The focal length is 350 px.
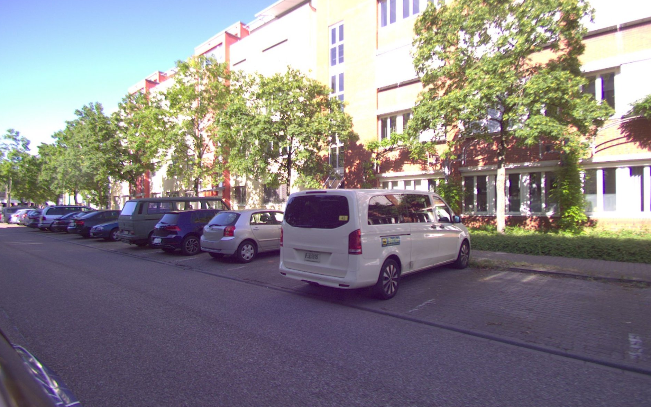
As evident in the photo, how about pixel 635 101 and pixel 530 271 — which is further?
pixel 635 101

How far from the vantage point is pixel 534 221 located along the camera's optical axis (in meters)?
14.8

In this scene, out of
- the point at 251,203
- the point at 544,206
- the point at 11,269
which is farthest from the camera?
the point at 251,203

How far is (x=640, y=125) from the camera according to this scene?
1276 centimetres

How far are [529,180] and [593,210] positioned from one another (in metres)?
2.50

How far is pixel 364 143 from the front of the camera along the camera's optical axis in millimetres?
20275

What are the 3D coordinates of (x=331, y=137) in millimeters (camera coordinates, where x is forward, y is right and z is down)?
(15168, 253, -2820)

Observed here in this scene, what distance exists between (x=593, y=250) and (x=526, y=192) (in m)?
6.37

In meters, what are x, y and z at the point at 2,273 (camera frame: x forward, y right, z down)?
(8.11, -7.74, 1.63)

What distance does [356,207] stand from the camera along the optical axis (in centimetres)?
527

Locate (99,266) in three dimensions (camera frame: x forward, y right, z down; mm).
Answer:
(9315, -6189, 1670)

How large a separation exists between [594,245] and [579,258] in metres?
0.55

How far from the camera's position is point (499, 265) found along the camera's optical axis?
8263 mm

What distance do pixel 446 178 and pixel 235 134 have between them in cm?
1082

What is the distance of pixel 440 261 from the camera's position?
720 cm

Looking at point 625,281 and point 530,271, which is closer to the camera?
point 625,281

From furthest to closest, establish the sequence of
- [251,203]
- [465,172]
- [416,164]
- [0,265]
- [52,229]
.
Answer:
[251,203] > [52,229] > [416,164] > [465,172] > [0,265]

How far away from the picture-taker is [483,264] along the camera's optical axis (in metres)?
8.40

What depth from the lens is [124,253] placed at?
12331mm

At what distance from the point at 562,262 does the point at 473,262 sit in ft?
7.45

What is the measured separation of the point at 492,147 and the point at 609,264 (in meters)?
8.59

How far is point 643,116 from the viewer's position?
12218 millimetres

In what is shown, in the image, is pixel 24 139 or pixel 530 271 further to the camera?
pixel 24 139
